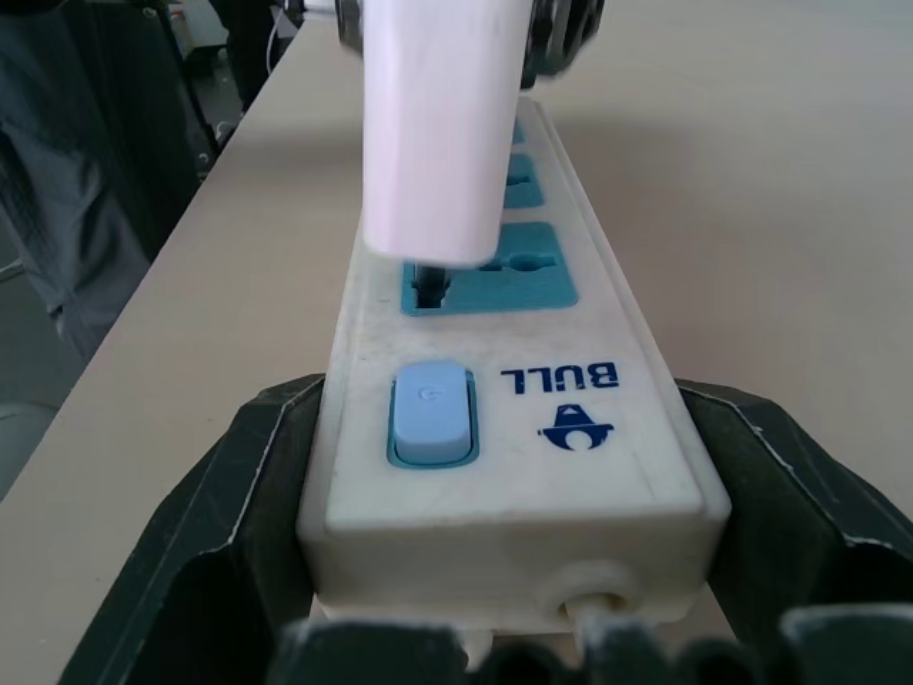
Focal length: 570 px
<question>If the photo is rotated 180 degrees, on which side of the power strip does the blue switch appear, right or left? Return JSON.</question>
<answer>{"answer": "right"}</answer>
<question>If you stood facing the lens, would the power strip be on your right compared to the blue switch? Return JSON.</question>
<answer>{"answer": "no"}</answer>
